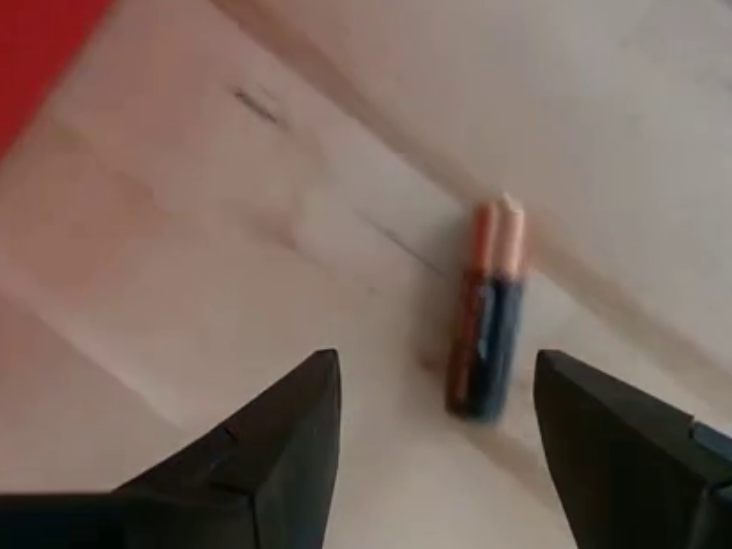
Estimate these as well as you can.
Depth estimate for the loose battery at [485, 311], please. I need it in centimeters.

The camera is 12.7 cm from the loose battery at [485, 311].

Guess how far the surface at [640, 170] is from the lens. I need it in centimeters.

I'd say 12.5 cm.

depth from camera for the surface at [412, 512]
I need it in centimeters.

Somewhere near 14.0 cm.

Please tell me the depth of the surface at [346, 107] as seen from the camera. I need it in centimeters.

Close to 13.2 cm.

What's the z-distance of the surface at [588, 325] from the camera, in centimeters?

The depth is 13.0 cm.

